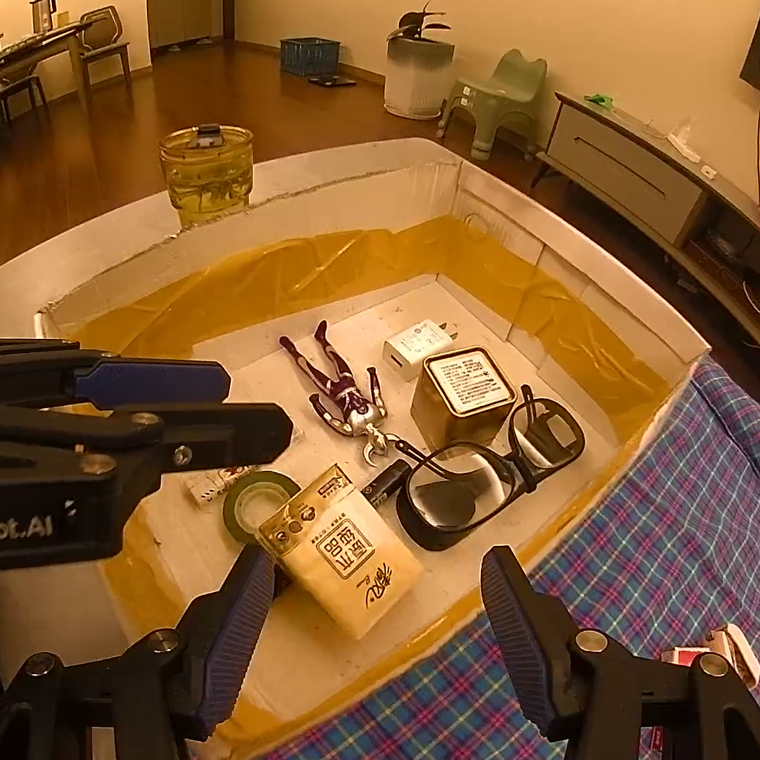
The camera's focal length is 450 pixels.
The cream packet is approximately five centimetres in width.
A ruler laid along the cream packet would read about seven centimetres.
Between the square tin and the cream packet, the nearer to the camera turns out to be the cream packet.
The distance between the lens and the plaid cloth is twenty-seven centimetres.
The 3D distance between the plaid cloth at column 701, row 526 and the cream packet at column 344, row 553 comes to twenty-seven centimetres.
